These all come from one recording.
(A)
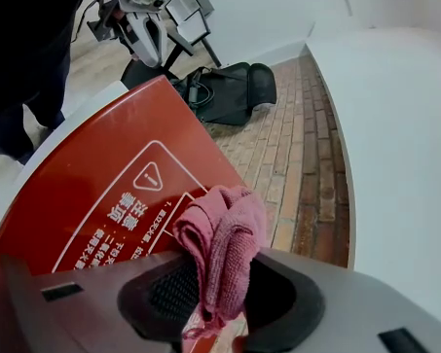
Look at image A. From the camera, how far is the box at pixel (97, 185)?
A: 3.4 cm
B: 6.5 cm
B
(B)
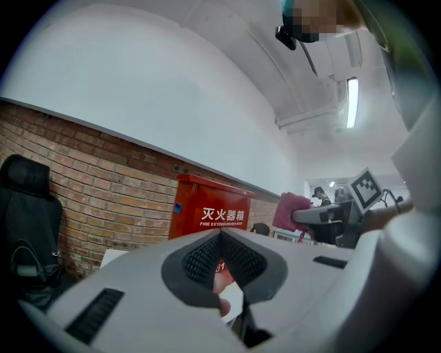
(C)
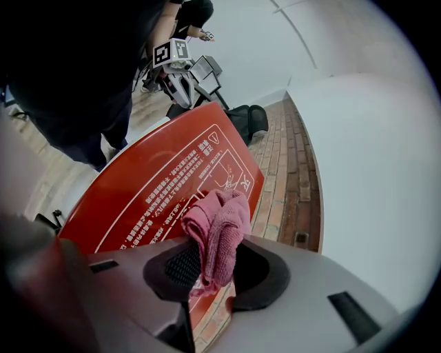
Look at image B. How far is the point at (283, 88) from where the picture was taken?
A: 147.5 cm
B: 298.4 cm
A
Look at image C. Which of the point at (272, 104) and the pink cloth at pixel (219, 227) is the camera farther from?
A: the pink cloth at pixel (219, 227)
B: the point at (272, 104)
B
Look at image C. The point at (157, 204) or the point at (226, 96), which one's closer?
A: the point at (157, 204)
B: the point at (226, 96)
A
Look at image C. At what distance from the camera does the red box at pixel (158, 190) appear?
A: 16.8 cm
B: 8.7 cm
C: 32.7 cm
B
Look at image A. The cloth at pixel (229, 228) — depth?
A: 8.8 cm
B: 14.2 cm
A
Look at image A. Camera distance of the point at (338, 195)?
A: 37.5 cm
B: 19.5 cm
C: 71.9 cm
A
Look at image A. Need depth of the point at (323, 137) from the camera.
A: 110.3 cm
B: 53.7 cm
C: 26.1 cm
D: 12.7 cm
B
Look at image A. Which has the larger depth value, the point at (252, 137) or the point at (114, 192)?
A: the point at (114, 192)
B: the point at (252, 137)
B
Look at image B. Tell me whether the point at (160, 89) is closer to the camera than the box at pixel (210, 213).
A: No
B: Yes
A
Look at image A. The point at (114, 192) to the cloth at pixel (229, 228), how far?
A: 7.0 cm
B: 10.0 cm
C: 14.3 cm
A
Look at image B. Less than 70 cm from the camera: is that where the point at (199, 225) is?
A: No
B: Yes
B
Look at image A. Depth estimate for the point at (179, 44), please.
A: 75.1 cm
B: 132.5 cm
A
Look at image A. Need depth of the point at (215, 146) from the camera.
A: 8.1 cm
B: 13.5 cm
B
